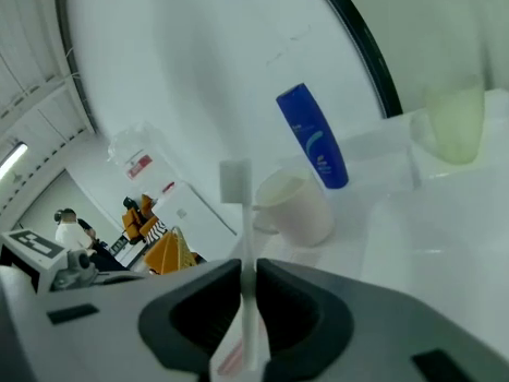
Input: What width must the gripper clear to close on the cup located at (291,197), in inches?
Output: 2.9 inches
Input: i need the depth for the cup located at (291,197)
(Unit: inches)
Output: 6.9 inches
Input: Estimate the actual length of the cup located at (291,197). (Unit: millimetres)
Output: 117 millimetres
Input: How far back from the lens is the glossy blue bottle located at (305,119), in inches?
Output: 8.5 inches
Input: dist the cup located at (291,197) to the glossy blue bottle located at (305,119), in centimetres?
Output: 11.5 centimetres
